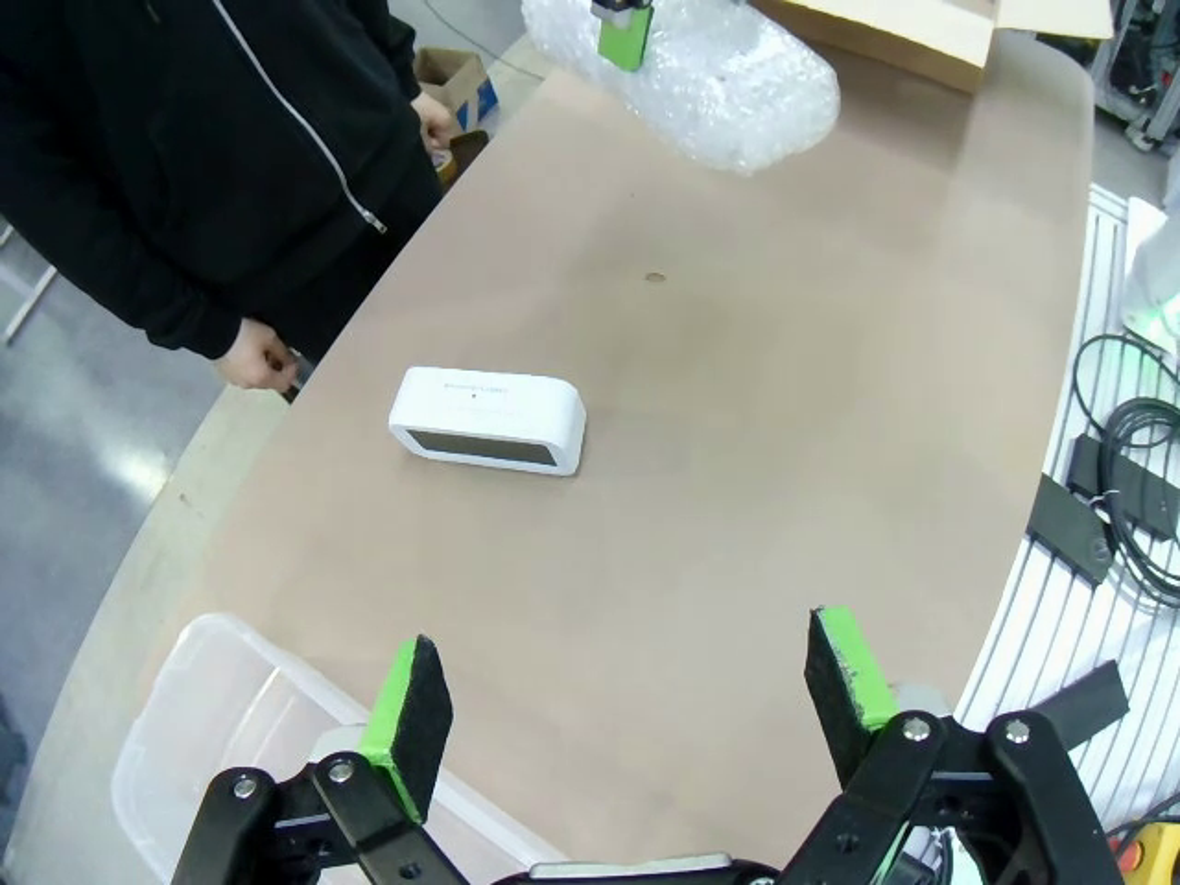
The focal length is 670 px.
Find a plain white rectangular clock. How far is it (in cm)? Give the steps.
Pixel: (489, 419)
Opposite edges: (392, 406), (583, 430)
Span in the image = sqrt((583 - 392)^2 + (430 - 406)^2) = 193 px
True span: about 13.8 cm
Depth = focal length * true span / span in the image = 670 * 13.8 / 193 = 47.9 cm
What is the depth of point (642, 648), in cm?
44.9
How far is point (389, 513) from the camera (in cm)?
51.5
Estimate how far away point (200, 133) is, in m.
0.492
